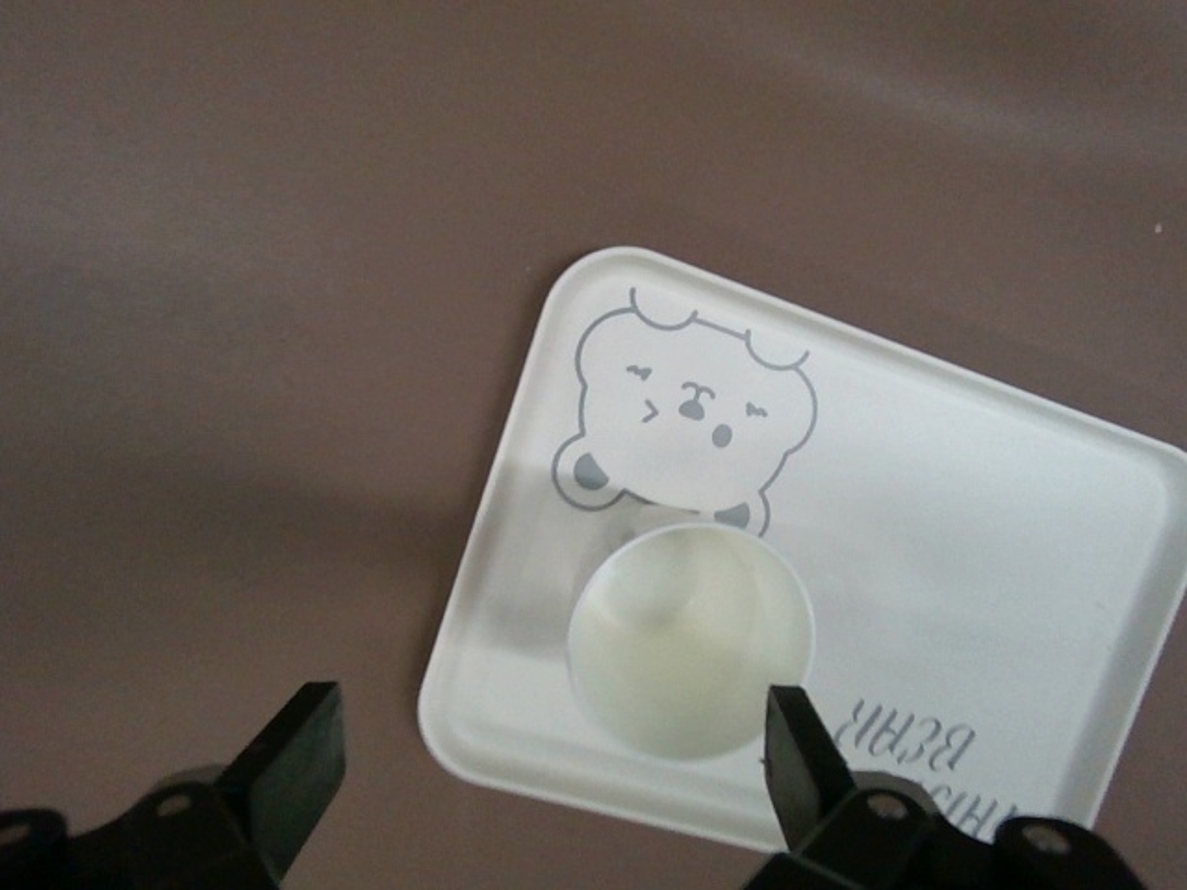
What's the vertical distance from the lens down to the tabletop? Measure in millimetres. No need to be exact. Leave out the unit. 288
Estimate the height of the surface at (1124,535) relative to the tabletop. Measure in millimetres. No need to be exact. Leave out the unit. 0
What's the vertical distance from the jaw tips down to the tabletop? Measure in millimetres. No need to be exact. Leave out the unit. 131
